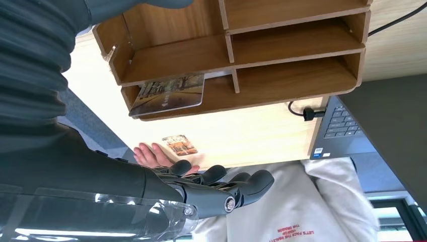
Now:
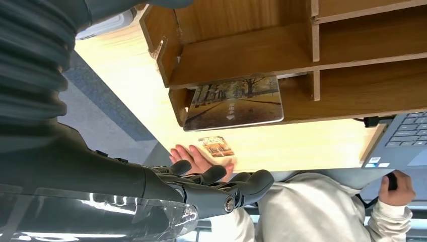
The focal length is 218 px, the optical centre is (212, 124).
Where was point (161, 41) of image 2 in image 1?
[114, 47]
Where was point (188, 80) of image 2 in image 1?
[136, 79]
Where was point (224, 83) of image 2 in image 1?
[165, 81]
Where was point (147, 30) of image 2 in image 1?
[99, 38]
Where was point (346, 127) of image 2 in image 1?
[291, 122]
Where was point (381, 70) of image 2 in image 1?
[286, 69]
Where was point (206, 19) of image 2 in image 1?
[152, 29]
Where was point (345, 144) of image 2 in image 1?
[293, 137]
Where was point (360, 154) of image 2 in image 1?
[306, 146]
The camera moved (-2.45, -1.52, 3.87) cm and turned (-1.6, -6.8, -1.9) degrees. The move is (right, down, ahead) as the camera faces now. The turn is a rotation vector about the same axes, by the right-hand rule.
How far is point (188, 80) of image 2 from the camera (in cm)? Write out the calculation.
Match in image 1: (136, 79)
Lens distortion: small
Without the rotation = (136, 79) rotated by (1.6, 6.8, 1.9) degrees = (165, 72)
Shift in x = 165 - 188 = -23 px
Pixels from centre = 165 - 212 = -47 px
Depth = (focal length * move right - pixels from centre * move ahead) / shift = (218 * (-2.45) - (-47) * 3.87) / (-23) = (-534.1 - (-181.89)) / (-23) = -352.21 / (-23) = 15.3 cm
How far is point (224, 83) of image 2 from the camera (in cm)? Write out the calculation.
Match in image 1: (165, 81)
Lens distortion: small
Without the rotation = (165, 81) rotated by (1.6, 6.8, 1.9) degrees = (193, 74)
Shift in x = 193 - 224 = -31 px
Pixels from centre = 193 - 212 = -19 px
Depth = (focal length * move right - pixels from centre * move ahead) / shift = (218 * (-2.45) - (-19) * 3.87) / (-31) = (-534.1 - (-73.53)) / (-31) = -460.57 / (-31) = 14.9 cm
